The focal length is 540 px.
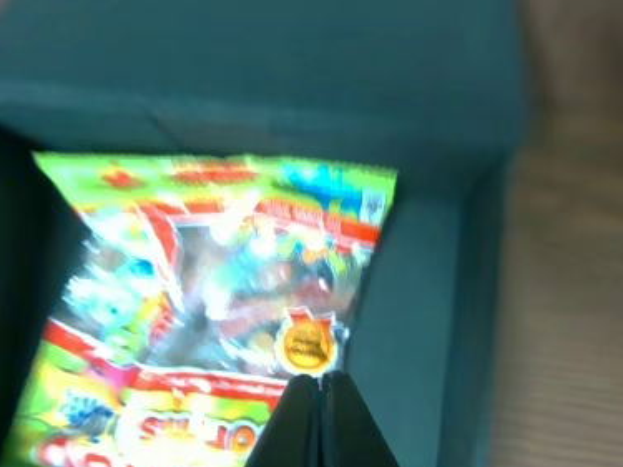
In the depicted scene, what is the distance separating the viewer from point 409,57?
0.201 metres

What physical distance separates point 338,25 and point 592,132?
125 millimetres

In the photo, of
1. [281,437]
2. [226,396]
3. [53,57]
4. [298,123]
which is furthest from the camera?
[226,396]

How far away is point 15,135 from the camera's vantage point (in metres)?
0.221

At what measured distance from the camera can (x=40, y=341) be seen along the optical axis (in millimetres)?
244

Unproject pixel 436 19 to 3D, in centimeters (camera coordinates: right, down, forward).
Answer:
(5.0, -8.6, 21.3)

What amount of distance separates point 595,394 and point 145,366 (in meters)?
0.191

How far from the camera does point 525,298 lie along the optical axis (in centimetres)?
23.4

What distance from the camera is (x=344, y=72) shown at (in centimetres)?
19.8

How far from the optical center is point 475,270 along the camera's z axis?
0.699 feet

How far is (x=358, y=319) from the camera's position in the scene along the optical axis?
239 mm

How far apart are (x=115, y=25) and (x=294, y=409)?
193 millimetres

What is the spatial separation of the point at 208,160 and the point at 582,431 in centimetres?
19.3

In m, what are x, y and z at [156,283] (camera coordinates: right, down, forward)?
(-0.067, 0.021, 0.234)

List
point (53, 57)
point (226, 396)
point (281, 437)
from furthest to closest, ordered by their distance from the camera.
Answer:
point (226, 396) > point (53, 57) > point (281, 437)

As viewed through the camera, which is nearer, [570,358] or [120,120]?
[120,120]

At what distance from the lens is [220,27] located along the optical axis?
0.214 m

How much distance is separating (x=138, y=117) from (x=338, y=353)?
0.411 ft

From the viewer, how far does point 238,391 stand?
8.98 inches

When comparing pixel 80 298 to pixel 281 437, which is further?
pixel 80 298

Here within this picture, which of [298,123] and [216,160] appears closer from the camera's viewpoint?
[298,123]

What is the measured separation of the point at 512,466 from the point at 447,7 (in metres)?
0.192

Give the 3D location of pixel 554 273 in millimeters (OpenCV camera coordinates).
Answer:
(106, 17, 234)
